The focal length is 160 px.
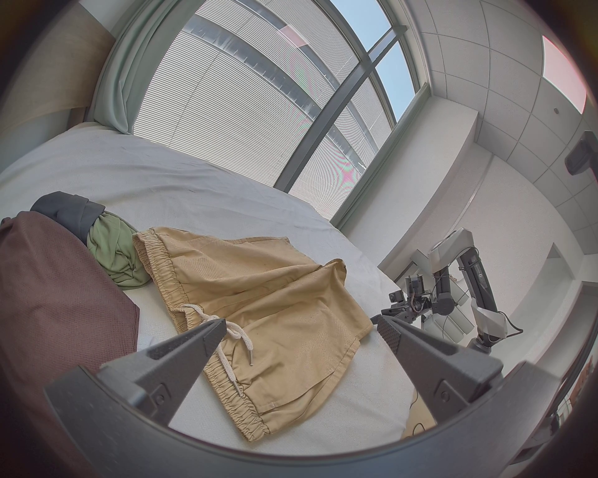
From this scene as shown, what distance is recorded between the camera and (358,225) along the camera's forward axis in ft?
6.939

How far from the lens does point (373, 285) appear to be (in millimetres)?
724

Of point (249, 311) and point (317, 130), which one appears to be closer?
point (249, 311)

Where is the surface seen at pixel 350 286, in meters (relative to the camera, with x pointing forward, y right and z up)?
(0.576, 0.194, -0.175)

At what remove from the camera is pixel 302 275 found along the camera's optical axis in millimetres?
368

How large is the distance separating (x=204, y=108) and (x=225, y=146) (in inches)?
12.58

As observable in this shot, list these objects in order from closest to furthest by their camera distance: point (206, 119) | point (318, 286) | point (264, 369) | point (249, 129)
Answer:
point (264, 369)
point (318, 286)
point (206, 119)
point (249, 129)

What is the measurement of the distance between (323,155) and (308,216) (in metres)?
0.762

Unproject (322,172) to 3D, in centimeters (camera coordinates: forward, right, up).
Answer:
(164.7, 26.1, 72.2)

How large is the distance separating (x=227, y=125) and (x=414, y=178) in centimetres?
211.9

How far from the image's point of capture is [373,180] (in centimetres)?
198.2

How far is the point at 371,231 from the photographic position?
6.605 ft

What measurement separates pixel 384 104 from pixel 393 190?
3.584ft

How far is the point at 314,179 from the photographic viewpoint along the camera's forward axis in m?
1.645

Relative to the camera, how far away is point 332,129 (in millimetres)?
1348

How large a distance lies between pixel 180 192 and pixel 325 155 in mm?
1450

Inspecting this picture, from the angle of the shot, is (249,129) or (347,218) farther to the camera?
(347,218)

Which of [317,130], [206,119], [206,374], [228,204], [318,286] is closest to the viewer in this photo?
[206,374]

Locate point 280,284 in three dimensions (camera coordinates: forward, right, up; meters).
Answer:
(0.313, -0.037, -0.089)

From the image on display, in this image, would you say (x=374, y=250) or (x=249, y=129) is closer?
(x=249, y=129)

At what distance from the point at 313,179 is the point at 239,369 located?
1694 millimetres

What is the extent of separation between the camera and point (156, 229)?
198mm

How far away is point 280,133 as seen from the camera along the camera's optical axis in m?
1.221
